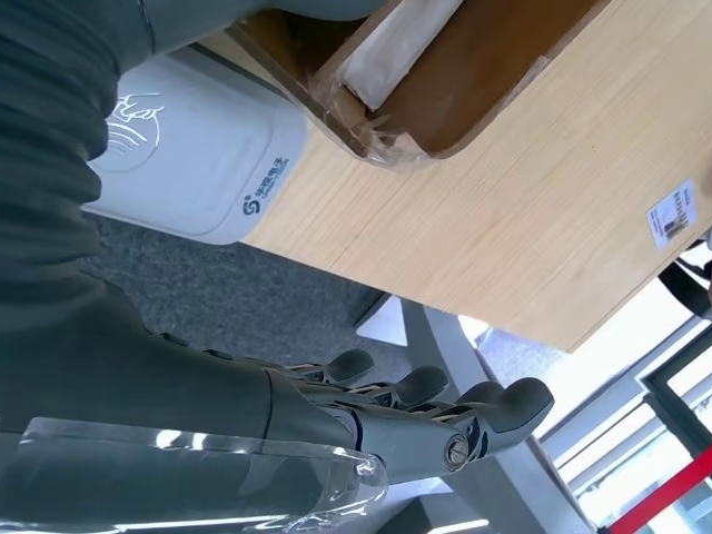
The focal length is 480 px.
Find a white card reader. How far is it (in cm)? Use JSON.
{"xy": [190, 150], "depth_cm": 20.9}
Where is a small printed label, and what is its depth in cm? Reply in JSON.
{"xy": [675, 213], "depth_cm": 49.6}
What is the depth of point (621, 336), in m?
2.801
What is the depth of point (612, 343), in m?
2.811
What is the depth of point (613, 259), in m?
0.505
